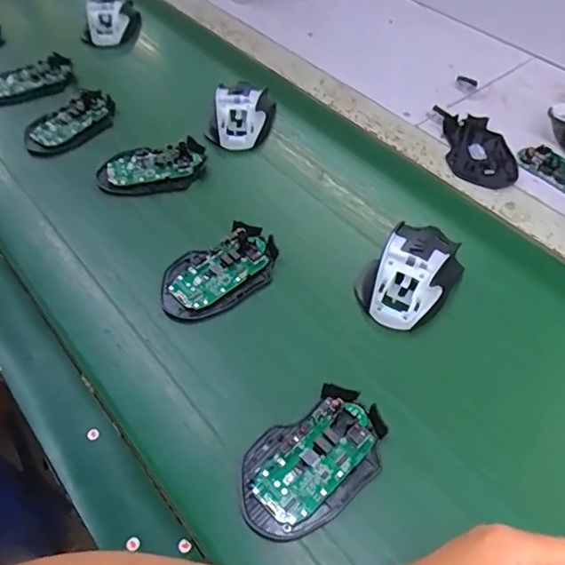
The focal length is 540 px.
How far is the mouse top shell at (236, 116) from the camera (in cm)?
62.5
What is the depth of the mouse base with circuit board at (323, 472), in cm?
37.9
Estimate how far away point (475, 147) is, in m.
0.599
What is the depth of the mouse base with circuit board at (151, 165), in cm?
57.4
